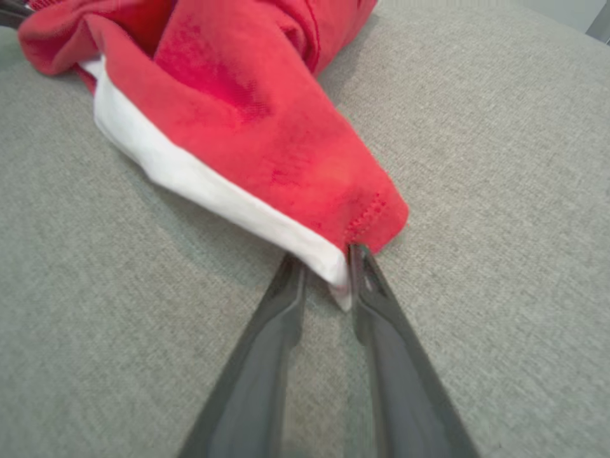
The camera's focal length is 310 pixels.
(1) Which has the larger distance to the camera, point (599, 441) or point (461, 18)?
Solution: That's point (461, 18).
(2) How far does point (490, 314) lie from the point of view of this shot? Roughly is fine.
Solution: 101 mm from the camera.
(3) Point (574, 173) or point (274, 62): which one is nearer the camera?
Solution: Point (274, 62), I think.
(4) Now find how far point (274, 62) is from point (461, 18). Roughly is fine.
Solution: My estimate is 190 mm.
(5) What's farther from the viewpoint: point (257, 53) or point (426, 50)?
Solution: It would be point (426, 50).
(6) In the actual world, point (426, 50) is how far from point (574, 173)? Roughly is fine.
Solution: ~105 mm
